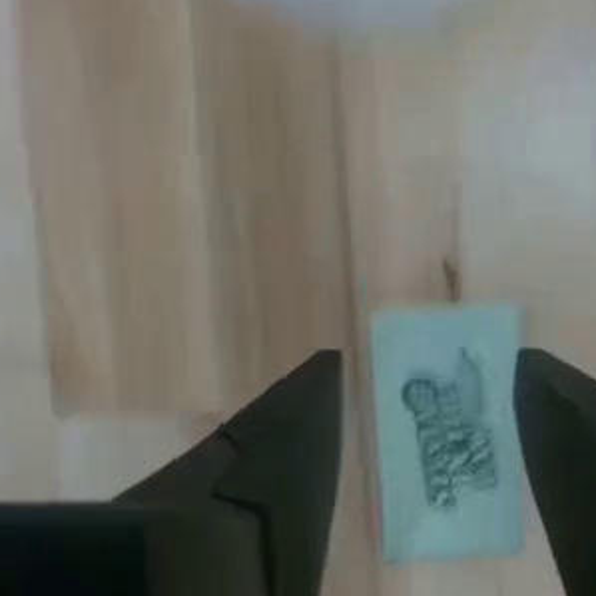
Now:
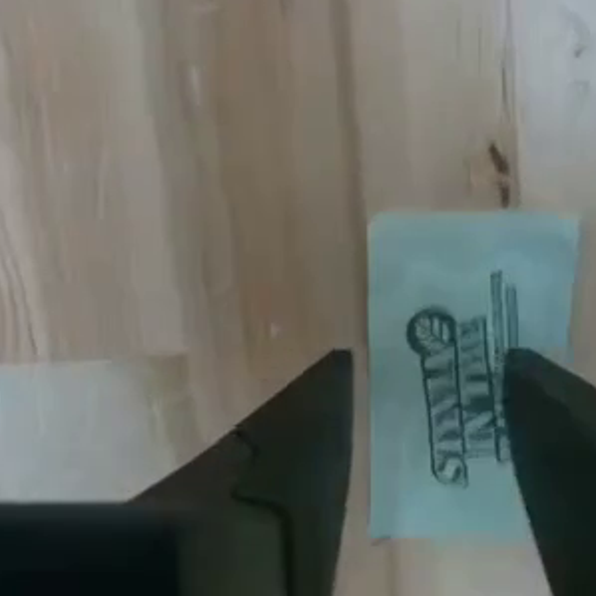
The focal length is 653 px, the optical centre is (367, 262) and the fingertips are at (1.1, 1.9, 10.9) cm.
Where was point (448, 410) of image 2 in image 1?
[436, 453]
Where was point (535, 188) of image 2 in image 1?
[483, 289]
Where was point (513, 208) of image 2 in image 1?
[464, 302]
